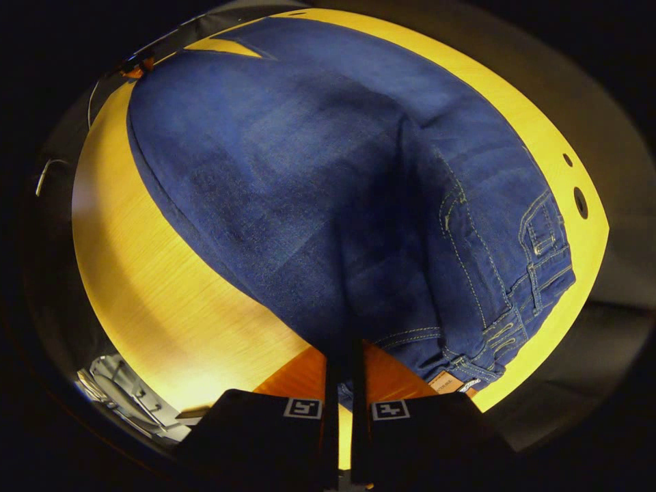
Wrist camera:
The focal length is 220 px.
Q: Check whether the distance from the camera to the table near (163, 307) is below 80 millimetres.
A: no
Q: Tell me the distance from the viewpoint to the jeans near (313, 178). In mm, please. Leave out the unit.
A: 138
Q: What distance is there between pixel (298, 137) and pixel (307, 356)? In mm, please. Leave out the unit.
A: 158
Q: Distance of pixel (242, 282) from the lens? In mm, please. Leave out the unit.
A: 134
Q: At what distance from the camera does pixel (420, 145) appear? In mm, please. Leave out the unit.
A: 144
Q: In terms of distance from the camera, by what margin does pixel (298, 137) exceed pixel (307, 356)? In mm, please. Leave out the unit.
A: 33
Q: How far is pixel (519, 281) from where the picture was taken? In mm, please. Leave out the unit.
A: 129
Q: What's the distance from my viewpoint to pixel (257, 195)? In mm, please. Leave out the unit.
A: 139
